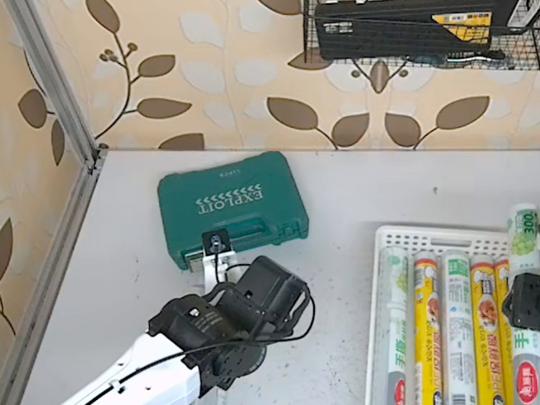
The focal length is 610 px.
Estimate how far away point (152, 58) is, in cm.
109.7
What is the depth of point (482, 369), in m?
0.901
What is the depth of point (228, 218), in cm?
105.7
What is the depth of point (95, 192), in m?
1.172
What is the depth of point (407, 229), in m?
1.008
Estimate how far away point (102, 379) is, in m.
0.497
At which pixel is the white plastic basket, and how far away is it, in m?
(451, 236), 1.002 m
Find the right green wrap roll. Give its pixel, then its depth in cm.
(532, 389), 74.8 cm
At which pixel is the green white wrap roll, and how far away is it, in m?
(460, 288), 0.975 m
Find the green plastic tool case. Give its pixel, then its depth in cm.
(255, 200), 108.2 cm
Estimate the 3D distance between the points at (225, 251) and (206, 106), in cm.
55.1
